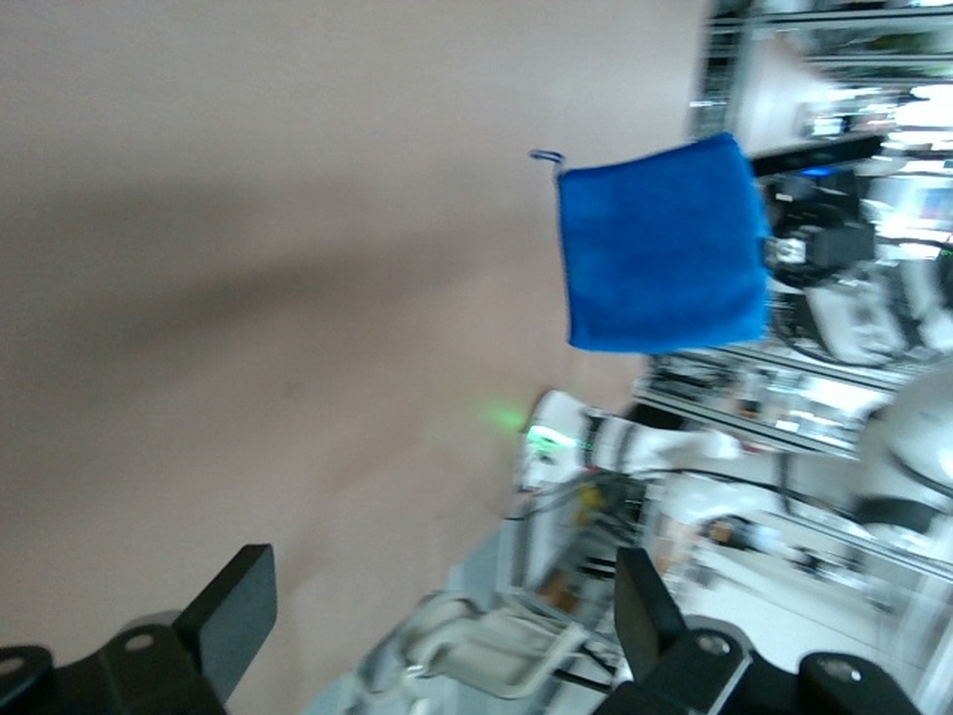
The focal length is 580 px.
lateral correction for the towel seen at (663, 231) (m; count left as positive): -0.151
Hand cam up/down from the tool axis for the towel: up
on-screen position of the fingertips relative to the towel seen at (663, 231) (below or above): below
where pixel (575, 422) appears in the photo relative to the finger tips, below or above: above
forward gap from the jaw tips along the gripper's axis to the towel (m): 0.297
